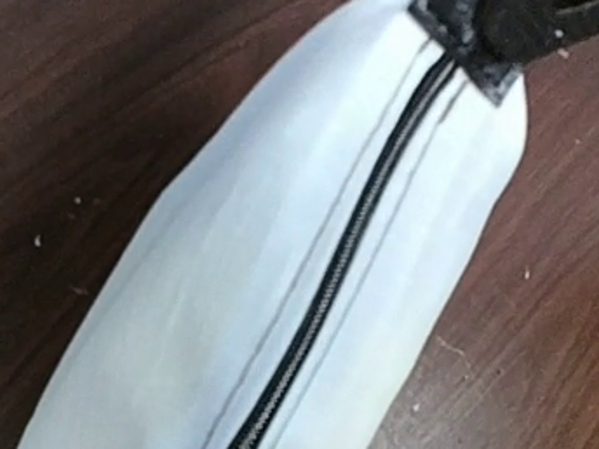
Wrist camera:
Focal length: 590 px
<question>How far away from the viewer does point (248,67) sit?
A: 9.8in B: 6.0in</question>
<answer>A</answer>
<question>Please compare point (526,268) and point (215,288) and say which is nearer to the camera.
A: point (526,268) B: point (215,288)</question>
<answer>B</answer>
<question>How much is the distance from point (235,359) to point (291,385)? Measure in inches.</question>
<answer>0.5in</answer>
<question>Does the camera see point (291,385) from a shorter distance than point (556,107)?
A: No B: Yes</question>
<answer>B</answer>
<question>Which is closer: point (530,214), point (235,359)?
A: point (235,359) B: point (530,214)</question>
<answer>A</answer>
